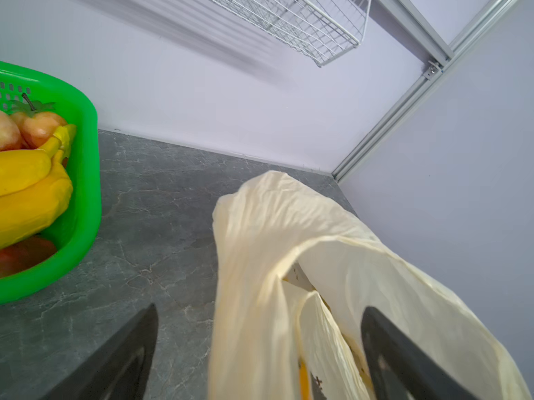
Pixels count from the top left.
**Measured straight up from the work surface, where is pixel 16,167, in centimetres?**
10.7

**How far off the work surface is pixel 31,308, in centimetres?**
0.0

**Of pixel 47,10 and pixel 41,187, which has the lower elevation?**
pixel 41,187

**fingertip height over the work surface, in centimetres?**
21.7

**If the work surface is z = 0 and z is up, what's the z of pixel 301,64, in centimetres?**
22.4

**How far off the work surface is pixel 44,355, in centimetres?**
0.0

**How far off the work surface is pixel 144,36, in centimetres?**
15.5

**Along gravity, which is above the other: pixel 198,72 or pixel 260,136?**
pixel 198,72

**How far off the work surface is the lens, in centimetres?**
30.6

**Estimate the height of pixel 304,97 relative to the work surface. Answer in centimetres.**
16.8

